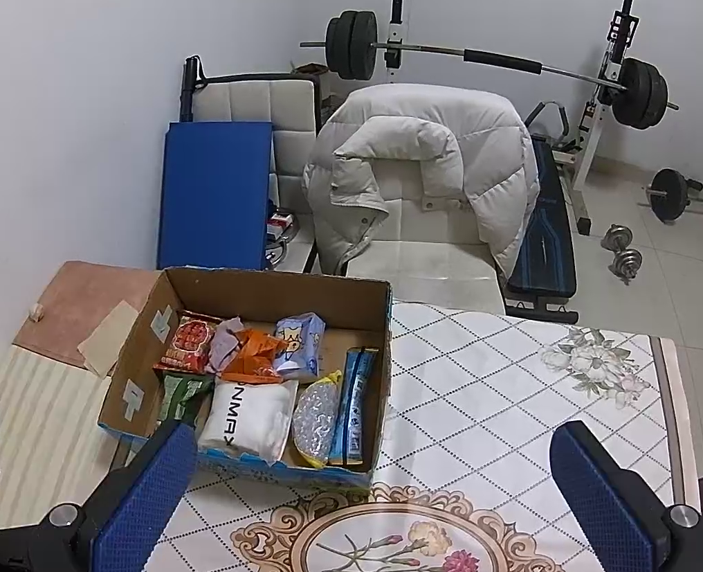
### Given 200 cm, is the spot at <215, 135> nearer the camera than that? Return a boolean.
True

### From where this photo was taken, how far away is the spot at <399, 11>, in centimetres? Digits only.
157.8

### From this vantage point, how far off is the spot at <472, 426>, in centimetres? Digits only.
54.8

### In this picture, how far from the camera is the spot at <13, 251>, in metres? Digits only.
0.641

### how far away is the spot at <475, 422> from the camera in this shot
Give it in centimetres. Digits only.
55.2

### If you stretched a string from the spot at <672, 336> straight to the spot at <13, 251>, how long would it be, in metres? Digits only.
2.275

